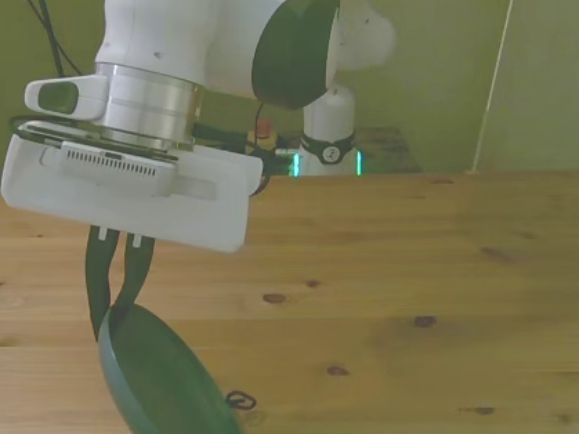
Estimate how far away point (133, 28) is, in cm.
38.5
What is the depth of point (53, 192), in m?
0.427
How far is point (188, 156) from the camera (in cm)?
41.8
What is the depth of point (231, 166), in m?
0.418
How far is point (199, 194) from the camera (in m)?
0.422
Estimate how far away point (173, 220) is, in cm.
42.6
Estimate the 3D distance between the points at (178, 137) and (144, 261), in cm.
10.7
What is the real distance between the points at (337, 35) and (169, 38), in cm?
15.4
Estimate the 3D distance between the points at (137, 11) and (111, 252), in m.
0.191
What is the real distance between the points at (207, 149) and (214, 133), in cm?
1.7
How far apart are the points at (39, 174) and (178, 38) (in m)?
0.154
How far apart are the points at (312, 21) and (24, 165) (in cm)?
25.8
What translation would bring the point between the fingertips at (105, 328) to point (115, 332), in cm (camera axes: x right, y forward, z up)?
1.1, -1.2, -0.1
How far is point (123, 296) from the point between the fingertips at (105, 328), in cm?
3.9
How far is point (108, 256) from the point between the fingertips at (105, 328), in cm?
6.6
